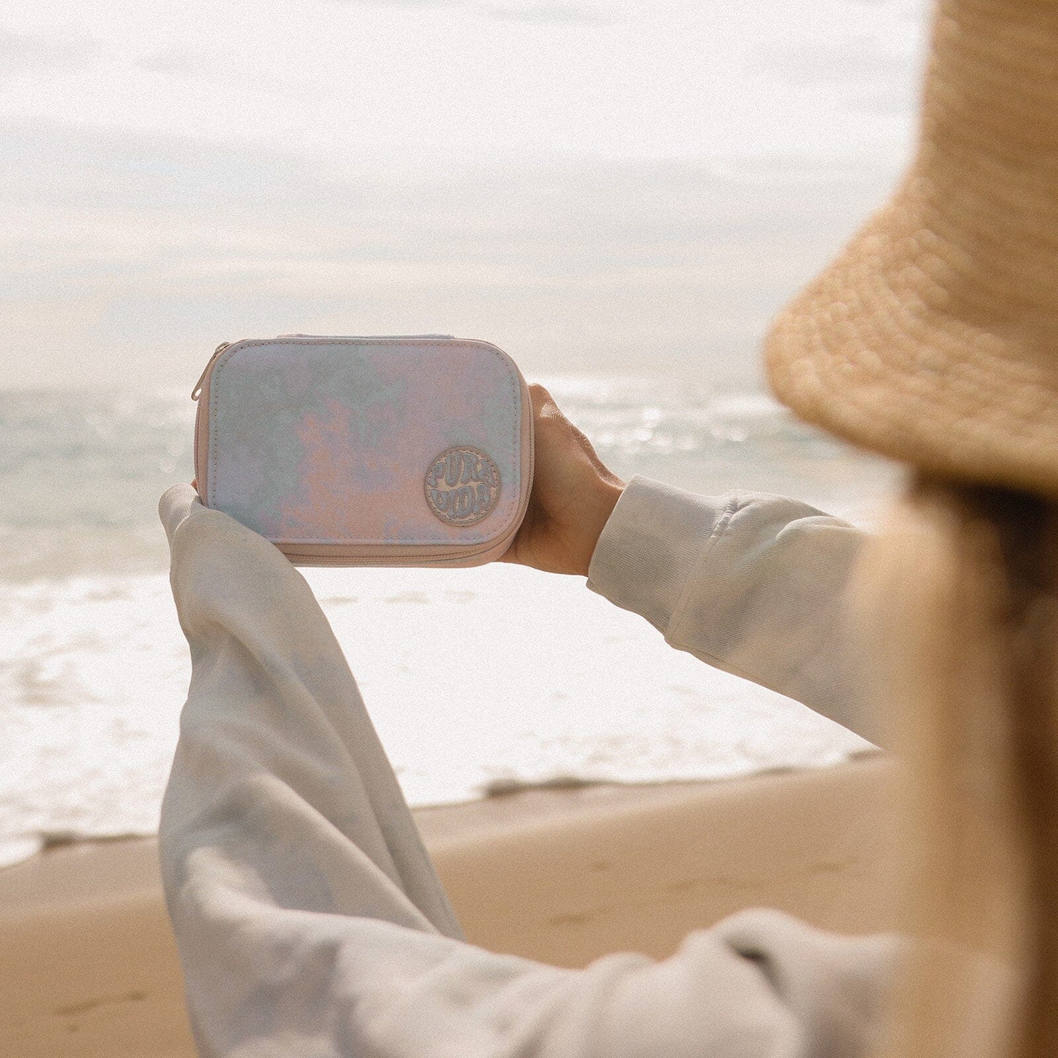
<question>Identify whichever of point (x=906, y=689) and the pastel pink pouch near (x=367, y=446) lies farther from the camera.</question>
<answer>pastel pink pouch near (x=367, y=446)</answer>
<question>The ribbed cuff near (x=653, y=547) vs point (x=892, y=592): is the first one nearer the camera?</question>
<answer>nope</answer>
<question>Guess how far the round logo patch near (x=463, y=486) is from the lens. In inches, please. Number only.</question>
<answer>42.4</answer>
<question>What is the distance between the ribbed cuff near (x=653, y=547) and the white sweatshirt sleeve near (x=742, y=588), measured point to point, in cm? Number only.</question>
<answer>6.6</answer>
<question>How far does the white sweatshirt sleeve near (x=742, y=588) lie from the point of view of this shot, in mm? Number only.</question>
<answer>994</answer>
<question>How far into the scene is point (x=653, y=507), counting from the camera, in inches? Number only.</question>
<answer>40.7</answer>
